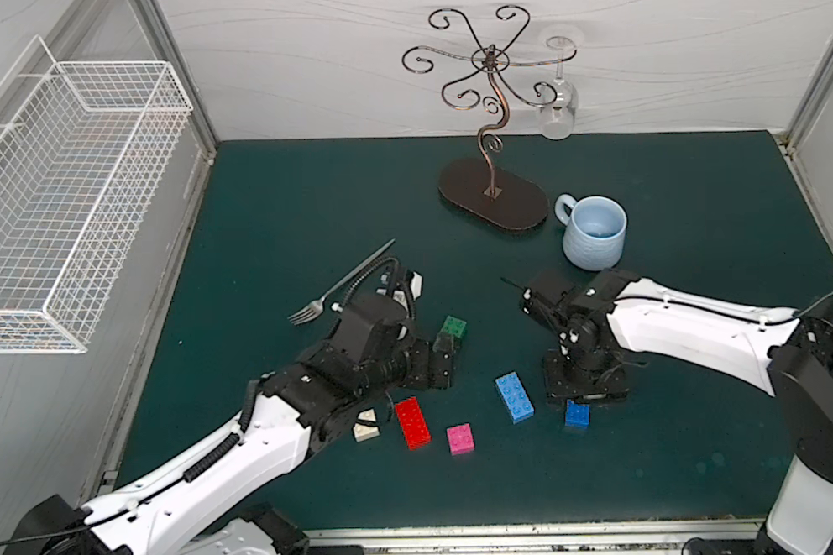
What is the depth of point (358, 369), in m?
0.629
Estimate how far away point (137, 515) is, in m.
0.445
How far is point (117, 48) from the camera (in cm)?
96.2
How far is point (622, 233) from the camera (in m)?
0.998
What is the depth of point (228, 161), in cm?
122.7
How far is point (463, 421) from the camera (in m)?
0.871
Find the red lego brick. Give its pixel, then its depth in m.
(417, 434), 0.851 m
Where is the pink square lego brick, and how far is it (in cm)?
(460, 437), 85.0 cm
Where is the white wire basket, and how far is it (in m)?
(10, 242), 0.688 m
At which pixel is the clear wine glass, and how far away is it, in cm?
(557, 108), 100.5 cm
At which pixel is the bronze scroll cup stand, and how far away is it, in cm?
(483, 194), 113.0 cm
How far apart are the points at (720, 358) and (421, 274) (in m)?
0.382
